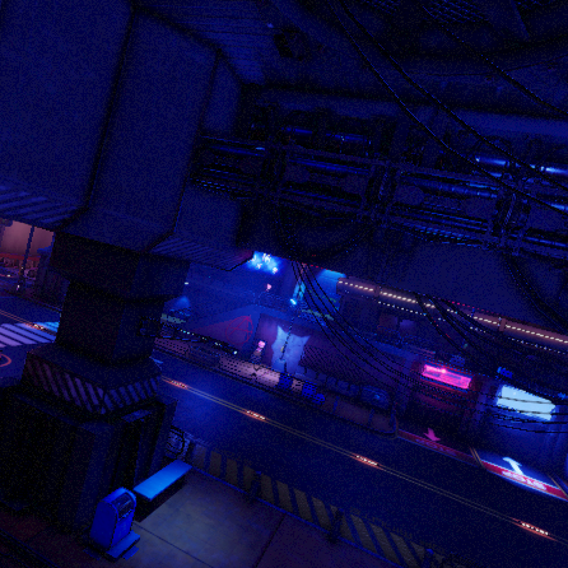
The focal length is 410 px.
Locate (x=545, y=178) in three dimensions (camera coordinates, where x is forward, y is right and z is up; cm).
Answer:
(221, 134, 54)

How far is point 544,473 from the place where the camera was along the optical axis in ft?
90.6

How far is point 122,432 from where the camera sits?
1124cm

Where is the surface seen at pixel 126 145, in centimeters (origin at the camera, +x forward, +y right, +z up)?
(930, -368, 320)

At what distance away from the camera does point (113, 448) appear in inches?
434

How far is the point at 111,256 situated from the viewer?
10747mm

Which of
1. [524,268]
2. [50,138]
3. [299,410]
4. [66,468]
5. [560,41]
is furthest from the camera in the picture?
[299,410]

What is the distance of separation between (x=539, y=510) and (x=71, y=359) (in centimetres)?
2321

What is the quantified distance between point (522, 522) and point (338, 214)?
18.2m

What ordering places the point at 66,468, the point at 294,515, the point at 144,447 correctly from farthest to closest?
the point at 294,515, the point at 144,447, the point at 66,468

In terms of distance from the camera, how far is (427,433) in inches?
1133

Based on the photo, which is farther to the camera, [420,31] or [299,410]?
[299,410]

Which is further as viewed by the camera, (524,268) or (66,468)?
(524,268)

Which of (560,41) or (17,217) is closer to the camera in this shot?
(560,41)

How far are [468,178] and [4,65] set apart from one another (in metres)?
8.69

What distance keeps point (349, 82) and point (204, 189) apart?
14.7ft

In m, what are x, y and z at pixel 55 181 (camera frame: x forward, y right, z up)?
(8.13, -4.73, 2.10)

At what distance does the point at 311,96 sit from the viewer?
1098cm

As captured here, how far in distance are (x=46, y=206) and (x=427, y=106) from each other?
9.08 m

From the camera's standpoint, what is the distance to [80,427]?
9.98m

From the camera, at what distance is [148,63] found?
9277 millimetres

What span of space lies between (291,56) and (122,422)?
1006 cm

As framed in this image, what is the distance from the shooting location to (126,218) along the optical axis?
9548mm
